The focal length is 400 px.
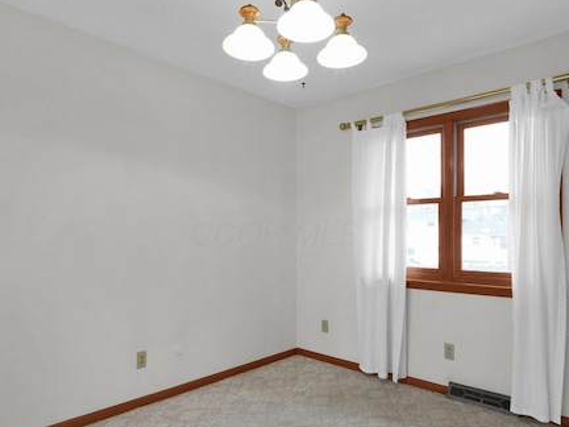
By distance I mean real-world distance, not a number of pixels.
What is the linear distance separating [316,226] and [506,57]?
2082mm

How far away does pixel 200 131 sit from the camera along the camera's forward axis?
3.37m

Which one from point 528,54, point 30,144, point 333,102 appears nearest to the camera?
point 30,144

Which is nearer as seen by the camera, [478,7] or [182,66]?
[478,7]

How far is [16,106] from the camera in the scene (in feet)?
7.73

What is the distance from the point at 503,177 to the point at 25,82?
334cm

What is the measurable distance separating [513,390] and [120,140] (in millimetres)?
3245

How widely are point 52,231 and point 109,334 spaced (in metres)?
0.80

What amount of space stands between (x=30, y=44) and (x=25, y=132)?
21.3 inches

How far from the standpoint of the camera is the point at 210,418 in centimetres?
268

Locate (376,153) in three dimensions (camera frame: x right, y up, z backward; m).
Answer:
(0.80, 0.52, -3.54)

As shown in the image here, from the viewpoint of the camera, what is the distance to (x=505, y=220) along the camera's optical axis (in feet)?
9.95

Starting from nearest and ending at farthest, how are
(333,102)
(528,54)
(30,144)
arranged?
(30,144) → (528,54) → (333,102)

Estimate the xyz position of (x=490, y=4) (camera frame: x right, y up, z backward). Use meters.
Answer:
(1.19, 1.20, -2.40)

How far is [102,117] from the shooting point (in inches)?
108

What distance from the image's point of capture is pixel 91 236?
265cm

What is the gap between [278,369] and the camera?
3.69m

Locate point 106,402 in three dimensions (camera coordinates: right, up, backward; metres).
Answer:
(-1.24, -1.31, -2.66)

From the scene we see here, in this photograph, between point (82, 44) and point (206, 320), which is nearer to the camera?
point (82, 44)

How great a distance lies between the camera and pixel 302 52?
9.58 feet

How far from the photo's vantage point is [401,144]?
3.40m

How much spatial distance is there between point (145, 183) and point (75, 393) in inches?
59.4
